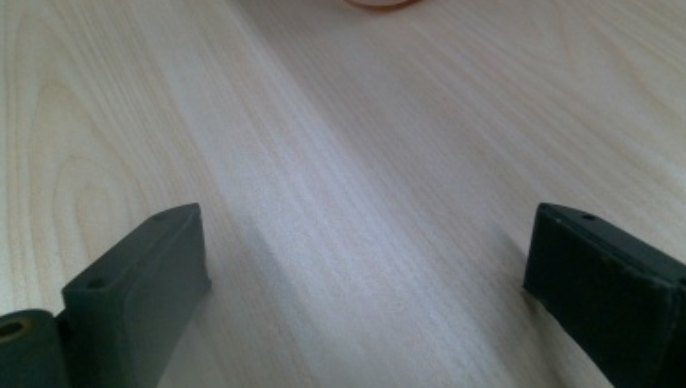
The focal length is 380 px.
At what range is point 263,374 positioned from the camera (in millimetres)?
86

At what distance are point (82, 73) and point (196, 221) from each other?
0.093 meters

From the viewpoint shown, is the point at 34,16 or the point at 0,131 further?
the point at 34,16

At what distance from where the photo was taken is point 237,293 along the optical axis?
0.312 feet

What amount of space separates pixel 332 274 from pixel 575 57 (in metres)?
0.116

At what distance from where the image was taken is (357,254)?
0.330 ft

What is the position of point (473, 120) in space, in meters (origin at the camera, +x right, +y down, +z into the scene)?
(0.041, -0.023, 0.123)

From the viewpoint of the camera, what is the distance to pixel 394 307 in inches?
3.70

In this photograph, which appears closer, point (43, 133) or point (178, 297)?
point (178, 297)

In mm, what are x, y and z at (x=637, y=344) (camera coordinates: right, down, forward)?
(47, 24, 62)

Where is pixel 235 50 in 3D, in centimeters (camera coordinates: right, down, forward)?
(-3.9, -5.2, 13.8)

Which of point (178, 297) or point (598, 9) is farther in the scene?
point (598, 9)

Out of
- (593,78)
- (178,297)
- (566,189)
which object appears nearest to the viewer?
(178,297)

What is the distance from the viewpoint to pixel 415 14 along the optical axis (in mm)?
148

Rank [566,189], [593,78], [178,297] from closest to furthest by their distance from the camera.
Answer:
1. [178,297]
2. [566,189]
3. [593,78]

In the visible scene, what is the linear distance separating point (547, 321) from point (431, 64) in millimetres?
89

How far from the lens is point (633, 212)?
10.8 cm

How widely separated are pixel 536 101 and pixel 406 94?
4.2 centimetres

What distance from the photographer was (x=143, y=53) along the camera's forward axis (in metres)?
0.137

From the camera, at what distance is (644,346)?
0.061 m

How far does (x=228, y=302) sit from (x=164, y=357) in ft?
0.089

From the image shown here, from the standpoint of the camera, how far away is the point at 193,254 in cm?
8.0

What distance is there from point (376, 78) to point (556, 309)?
0.088m
